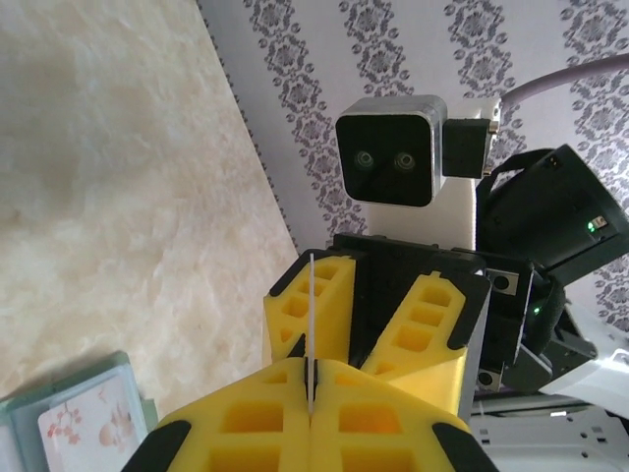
The surface at (371, 310) lies at a distance from the surface at (268, 171) of about 518 millimeters.
The surface at (553, 384) and the surface at (324, 225) are 461 millimeters apart.
As for the surface at (324, 225) and the surface at (553, 384), the farther away is the surface at (324, 225).
The real-world distance between the surface at (368, 157) and the surface at (564, 257) is approximately 134 millimeters.
The depth of the surface at (368, 157) is 167 millimeters.
